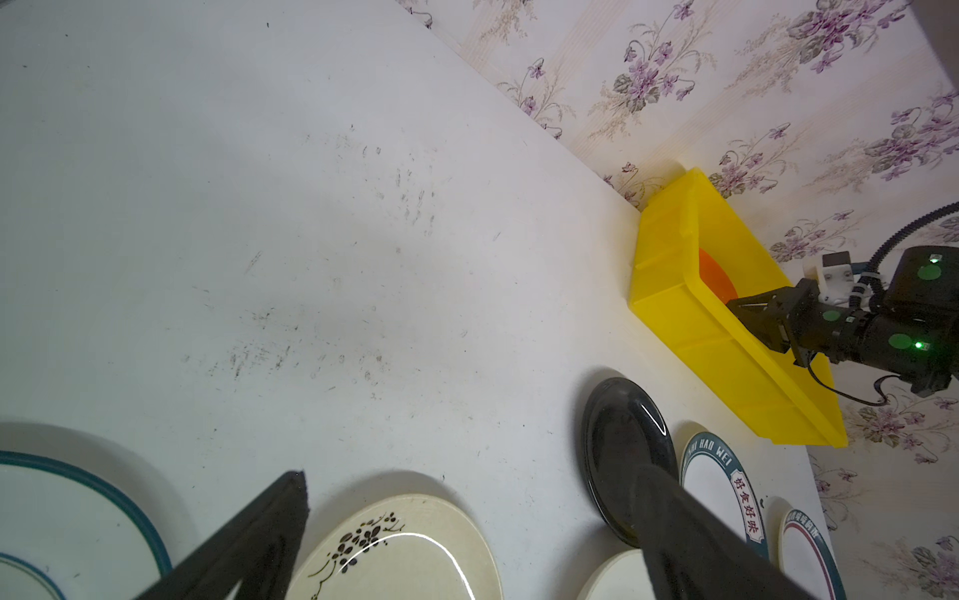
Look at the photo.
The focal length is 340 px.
Hit the teal-lined plate near (81,544) sideways toward the nearest side edge of the frame. Which way is that, right or left? left
Which side edge of the image, right or left, would the teal-lined plate near (81,544) reach first if pushed sideways along the shortest route out? left
